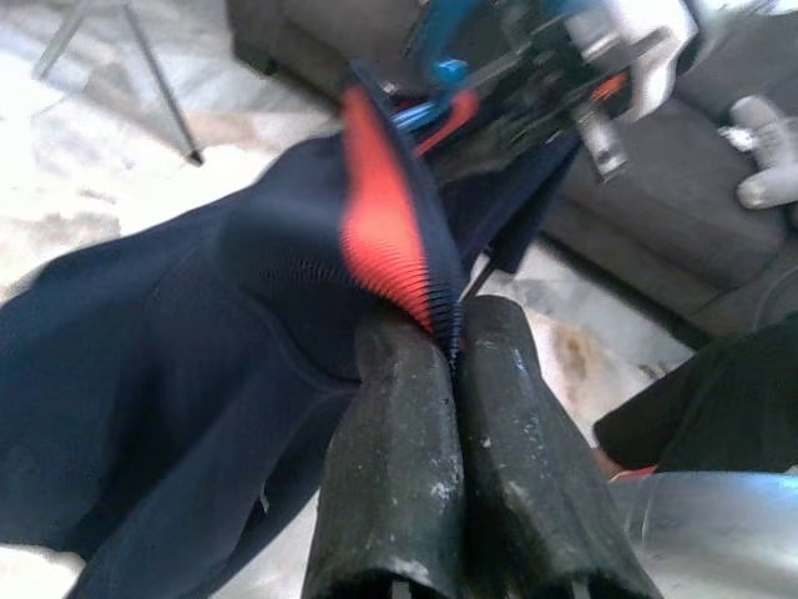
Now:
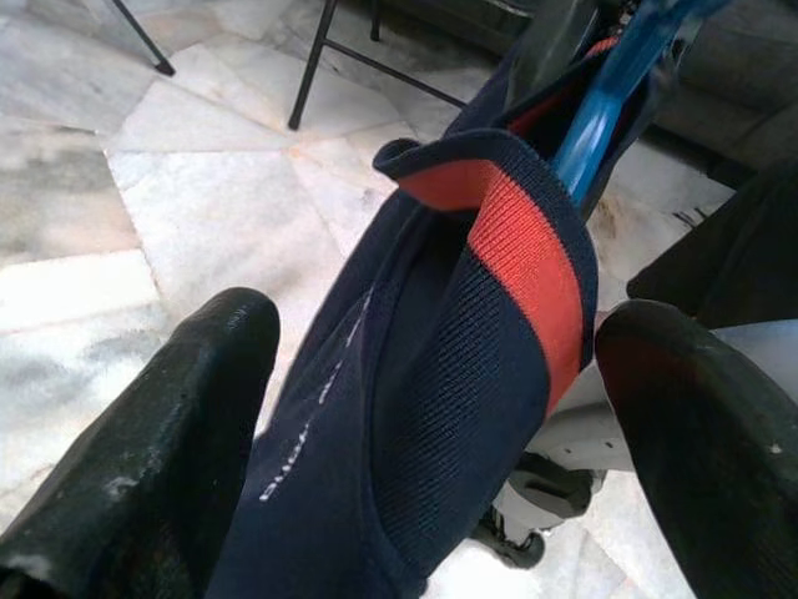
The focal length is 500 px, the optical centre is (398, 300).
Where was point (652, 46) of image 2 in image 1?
moved
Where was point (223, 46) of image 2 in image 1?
[251, 150]
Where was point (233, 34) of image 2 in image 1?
[262, 142]
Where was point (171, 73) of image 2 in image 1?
[200, 162]
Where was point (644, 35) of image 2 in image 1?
moved
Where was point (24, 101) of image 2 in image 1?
[59, 164]
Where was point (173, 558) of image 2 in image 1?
on the gripper
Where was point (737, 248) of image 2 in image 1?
[696, 404]
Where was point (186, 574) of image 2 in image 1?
on the gripper
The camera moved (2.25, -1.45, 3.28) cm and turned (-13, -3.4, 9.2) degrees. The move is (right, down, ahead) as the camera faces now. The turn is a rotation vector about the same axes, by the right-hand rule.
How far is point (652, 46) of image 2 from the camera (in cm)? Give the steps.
Same point in image 1: it moved, so can't triangulate
Depth ≈ 8.5 cm
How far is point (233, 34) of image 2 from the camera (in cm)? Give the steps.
Same point in image 1: (262, 142)
Lens distortion: small
Without the rotation = (262, 142) rotated by (13, 3.4, -9.2) degrees = (247, 34)
Disparity in x = 247 - 233 = 14 px
Pixels from centre = 247 - 398 = -151 px
Depth = (focal length * move right - pixels from centre * move ahead) / disparity = (500 * 2.25 - (-151) * 3.28) / 14 = (1125 - (-495.28)) / 14 = 1620.28 / 14 = 115.7 cm
